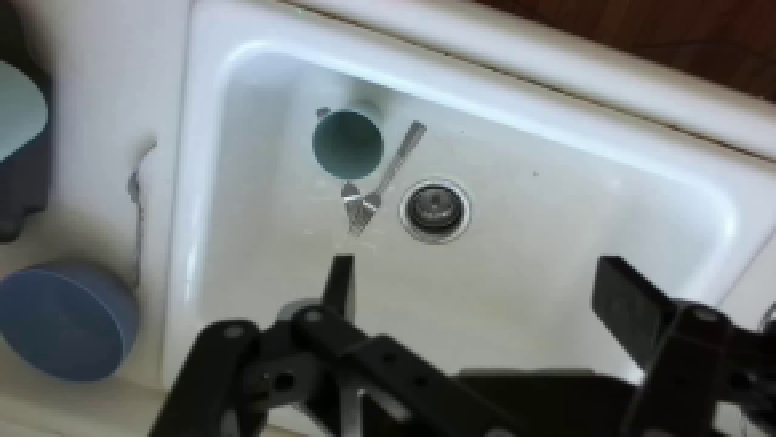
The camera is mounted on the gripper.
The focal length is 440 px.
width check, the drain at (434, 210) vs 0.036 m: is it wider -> Yes
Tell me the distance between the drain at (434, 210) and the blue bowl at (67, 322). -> Around 0.529 m
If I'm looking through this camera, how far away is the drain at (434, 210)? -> Around 0.551 m
